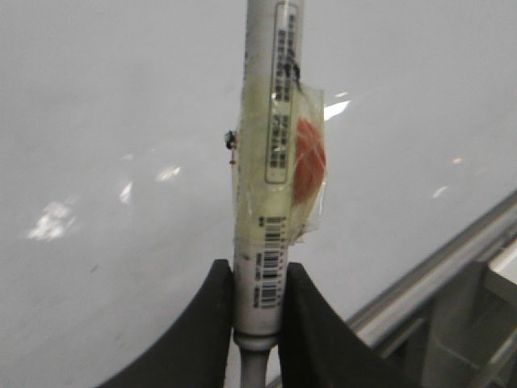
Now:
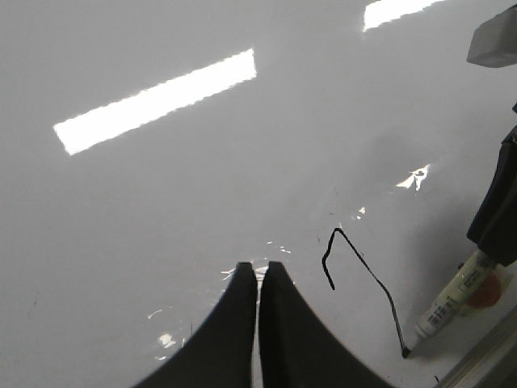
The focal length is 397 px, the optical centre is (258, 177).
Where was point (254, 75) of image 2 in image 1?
out of view
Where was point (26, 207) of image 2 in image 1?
out of view
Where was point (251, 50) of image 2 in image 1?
out of view
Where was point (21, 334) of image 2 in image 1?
out of view
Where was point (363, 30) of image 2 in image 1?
out of view
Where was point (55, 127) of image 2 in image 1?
out of view
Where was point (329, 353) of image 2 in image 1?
on the gripper
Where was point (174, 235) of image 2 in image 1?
out of view
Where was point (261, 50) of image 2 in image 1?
out of view
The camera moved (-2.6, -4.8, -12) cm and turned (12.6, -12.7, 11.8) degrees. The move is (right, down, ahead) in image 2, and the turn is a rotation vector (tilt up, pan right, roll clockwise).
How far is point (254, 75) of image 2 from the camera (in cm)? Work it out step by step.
Match in image 1: out of view, so can't triangulate
Depth: about 37.1 cm
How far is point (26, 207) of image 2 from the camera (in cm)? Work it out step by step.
Match in image 1: out of view, so can't triangulate
Depth: about 28.3 cm
